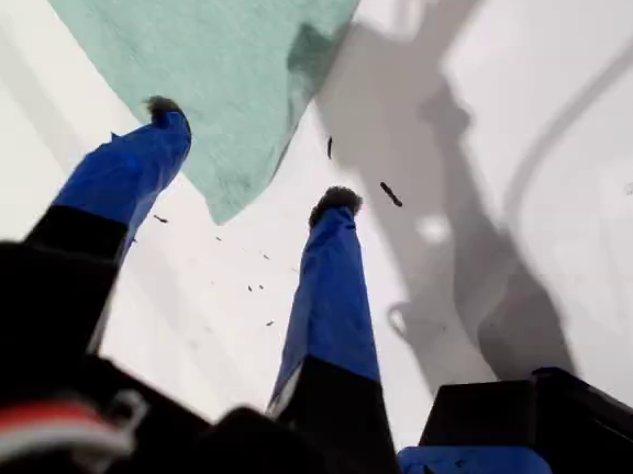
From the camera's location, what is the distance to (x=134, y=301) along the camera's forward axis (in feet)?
1.249

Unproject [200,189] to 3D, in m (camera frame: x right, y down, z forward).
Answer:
(-0.071, -0.029, 0.330)

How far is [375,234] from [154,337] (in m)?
0.188

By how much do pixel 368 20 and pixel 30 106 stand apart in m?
0.245

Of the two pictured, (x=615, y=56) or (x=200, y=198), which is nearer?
(x=615, y=56)

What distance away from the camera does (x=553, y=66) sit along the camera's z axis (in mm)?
225

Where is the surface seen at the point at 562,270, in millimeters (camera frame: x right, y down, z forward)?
(112, 15, 249)

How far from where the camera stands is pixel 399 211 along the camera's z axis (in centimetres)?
28.2

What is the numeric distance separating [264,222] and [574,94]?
0.173 metres

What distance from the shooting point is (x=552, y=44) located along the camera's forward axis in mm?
223

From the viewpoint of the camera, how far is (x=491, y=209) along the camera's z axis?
25.6 cm

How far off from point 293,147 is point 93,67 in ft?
0.463

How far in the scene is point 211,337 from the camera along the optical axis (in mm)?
362

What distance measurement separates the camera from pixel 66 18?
12.93 inches

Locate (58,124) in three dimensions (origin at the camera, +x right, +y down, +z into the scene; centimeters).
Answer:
(-17.1, -7.5, 36.0)

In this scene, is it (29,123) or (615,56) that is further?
(29,123)

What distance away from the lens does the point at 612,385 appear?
255mm

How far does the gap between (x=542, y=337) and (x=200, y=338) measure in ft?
0.707

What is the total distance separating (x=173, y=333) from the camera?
37.5 centimetres

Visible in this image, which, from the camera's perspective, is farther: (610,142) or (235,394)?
(235,394)

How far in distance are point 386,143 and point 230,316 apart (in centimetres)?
15.6
